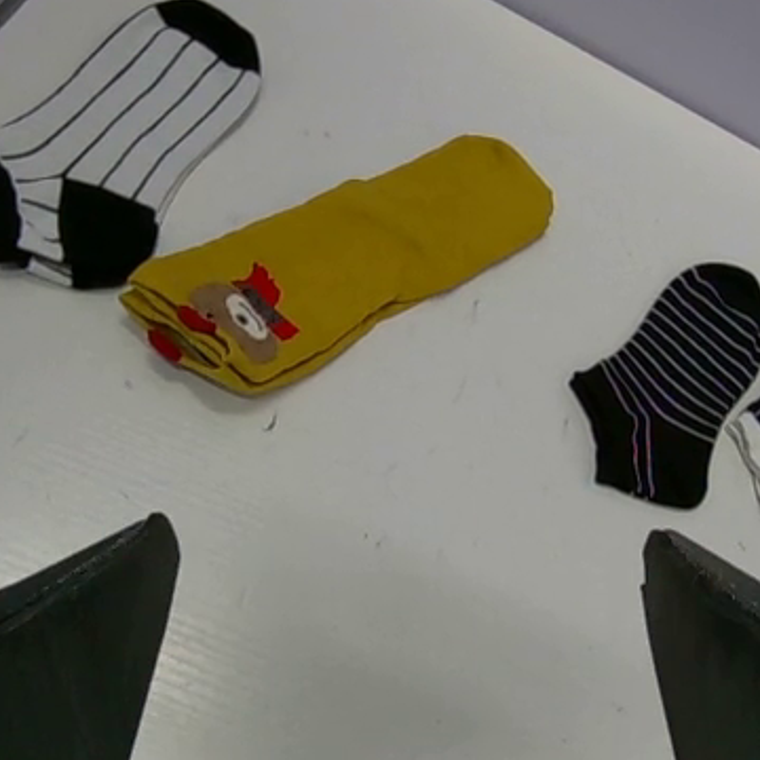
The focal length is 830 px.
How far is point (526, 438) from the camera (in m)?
0.459
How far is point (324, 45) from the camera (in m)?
0.524
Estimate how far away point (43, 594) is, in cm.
10.6
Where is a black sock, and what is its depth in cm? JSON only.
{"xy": [657, 400], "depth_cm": 49.6}
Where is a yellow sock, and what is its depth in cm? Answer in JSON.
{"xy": [258, 305], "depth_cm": 42.1}
